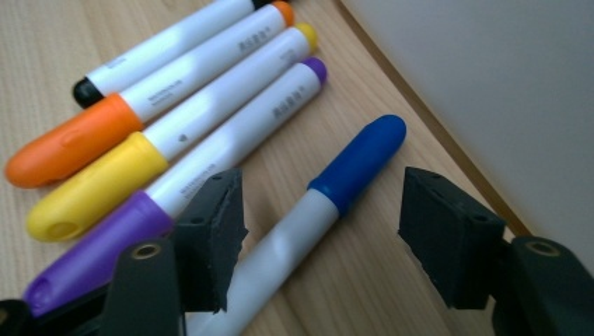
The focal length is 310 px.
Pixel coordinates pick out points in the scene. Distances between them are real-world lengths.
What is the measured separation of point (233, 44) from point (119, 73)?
0.048 meters

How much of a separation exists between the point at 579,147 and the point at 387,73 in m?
0.082

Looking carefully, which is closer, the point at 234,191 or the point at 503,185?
the point at 234,191

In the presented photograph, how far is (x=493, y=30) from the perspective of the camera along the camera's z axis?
9.0cm

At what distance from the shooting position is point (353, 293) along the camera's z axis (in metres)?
0.105

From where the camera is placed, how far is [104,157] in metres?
0.108

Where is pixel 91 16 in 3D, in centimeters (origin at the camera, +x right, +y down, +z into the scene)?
(-10.7, -7.9, 15.7)

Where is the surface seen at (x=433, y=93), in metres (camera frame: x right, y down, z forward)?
(0.056, -0.031, 0.123)

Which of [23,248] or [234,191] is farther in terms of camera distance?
[23,248]

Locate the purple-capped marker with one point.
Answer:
(174, 210)

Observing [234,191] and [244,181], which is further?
[244,181]

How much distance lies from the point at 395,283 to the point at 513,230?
52mm

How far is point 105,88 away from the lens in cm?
12.2

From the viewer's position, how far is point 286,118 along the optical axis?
124 mm

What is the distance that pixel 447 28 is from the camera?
104 mm

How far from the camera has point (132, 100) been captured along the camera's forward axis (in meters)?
0.118

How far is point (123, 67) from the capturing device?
0.124m

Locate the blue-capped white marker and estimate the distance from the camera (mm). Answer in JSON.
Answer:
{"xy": [329, 203], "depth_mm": 109}

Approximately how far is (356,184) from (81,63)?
0.140 metres
